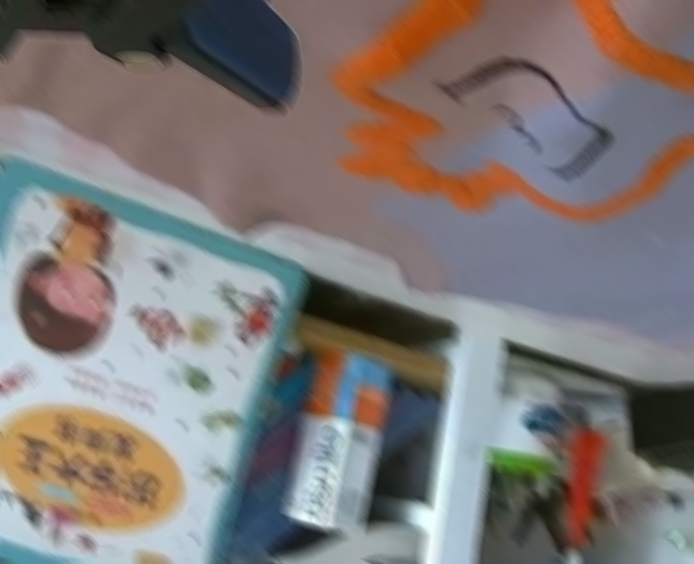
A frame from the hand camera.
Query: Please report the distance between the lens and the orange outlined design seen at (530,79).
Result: about 24.2 centimeters
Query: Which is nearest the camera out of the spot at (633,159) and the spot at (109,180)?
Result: the spot at (633,159)
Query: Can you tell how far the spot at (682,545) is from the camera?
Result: about 70.9 centimeters
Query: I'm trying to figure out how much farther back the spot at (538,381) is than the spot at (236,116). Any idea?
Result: about 38.1 centimeters
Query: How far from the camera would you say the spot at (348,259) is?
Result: about 50.5 centimeters
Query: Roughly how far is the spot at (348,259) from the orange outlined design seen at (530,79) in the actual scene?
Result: about 27.6 centimeters
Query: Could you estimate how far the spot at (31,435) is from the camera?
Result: about 49.5 centimeters
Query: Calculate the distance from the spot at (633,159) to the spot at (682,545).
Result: about 61.7 centimeters
